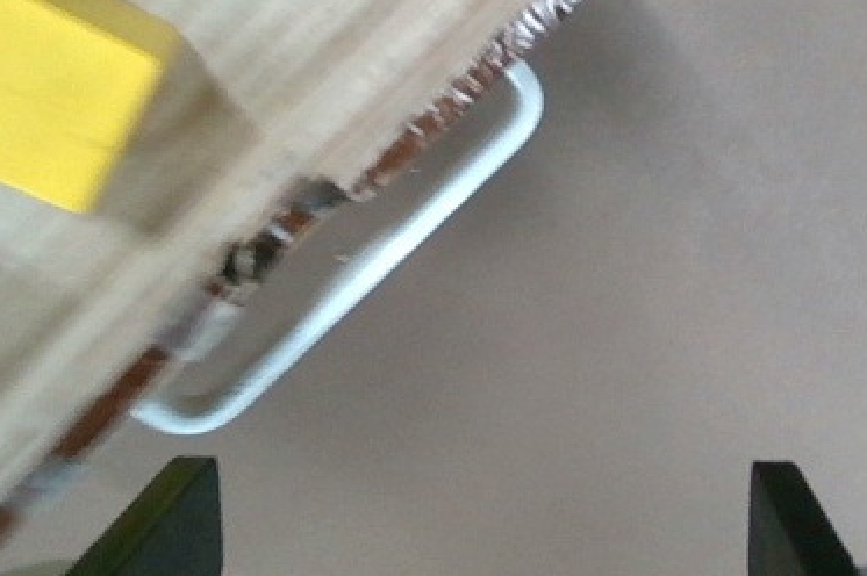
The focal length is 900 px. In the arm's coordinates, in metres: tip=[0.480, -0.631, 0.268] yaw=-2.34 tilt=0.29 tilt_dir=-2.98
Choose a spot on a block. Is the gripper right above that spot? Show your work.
Block: at (36, 75)
Going straight down, the gripper lands at: (380, 153)
Offset right in the image: about -0.094 m
Offset up in the image: about 0.069 m
Image right, in the arm's axes = (cos(yaw), sin(yaw)) = (cos(-2.34), sin(-2.34)) = (-0.696, -0.718)
Image up, in the arm's axes = (-sin(yaw), cos(yaw)) = (0.718, -0.696)
Move = offset right * image right + offset up * image up = -0.094 * (-0.696, -0.718) + 0.069 * (0.718, -0.696) = (0.115, 0.019) m
New position = tip + move = (0.480, -0.631) + (0.115, 0.019) = (0.595, -0.612) m
Length of the move = sqrt(0.115^2 + 0.019^2) = 0.117 m
Lined up (within 0.02 m)? 0.117 >= 0.02, so no
